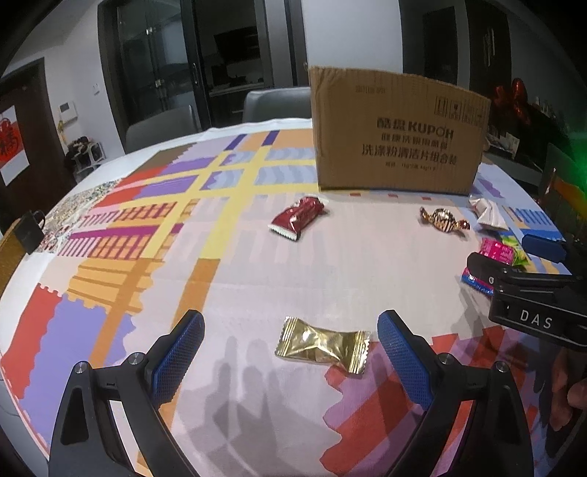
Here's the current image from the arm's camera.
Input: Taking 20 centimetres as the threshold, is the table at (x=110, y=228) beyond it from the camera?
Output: yes
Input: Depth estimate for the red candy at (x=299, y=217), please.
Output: approx. 21.8 centimetres
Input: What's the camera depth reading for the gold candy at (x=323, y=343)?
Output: approx. 13.3 centimetres
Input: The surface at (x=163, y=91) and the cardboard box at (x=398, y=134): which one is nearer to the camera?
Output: the cardboard box at (x=398, y=134)
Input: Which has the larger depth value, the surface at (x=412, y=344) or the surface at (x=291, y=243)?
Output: the surface at (x=291, y=243)
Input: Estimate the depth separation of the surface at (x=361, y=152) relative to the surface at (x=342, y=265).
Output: approx. 4.5 centimetres
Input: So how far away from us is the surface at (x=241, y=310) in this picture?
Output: approx. 16.4 centimetres
